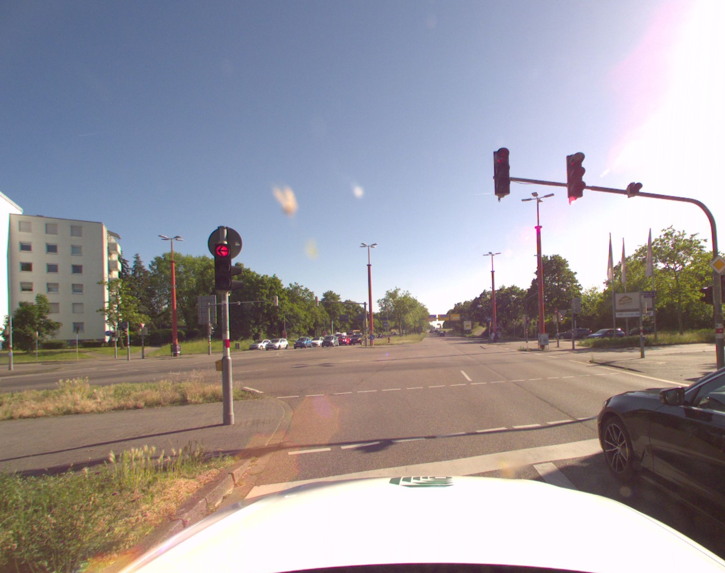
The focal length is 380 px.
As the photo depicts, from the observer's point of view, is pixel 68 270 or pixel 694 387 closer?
pixel 694 387

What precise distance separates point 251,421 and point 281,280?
63.8m

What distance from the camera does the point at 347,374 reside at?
14.8 meters

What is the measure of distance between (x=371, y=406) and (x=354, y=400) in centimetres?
105

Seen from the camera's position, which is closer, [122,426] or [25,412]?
[122,426]

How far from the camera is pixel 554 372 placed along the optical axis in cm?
1297

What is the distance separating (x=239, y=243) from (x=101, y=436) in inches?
152

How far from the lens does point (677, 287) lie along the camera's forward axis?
1320 inches

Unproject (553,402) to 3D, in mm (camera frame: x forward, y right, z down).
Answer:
(7588, 4155, 2457)

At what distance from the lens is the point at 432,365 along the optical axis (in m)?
17.4

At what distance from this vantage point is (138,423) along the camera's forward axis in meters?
7.60

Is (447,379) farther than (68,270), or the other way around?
(68,270)

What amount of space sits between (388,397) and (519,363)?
10.1 meters

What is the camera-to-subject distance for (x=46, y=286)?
61099 millimetres

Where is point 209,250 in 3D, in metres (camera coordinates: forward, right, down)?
(7.48, -2.65, -0.60)

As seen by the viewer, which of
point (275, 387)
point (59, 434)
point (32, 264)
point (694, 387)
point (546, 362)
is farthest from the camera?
point (32, 264)

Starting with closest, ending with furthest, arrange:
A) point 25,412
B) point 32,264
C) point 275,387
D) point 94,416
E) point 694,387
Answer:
point 694,387
point 94,416
point 25,412
point 275,387
point 32,264

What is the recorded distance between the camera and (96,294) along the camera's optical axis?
63.0 m

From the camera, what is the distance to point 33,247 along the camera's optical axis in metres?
61.2

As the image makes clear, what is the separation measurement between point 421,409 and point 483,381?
4548 millimetres

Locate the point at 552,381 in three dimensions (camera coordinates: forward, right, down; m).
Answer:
(10.71, 5.81, 2.83)

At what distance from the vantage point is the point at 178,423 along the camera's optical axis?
7342 mm

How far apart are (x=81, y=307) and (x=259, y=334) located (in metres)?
24.6
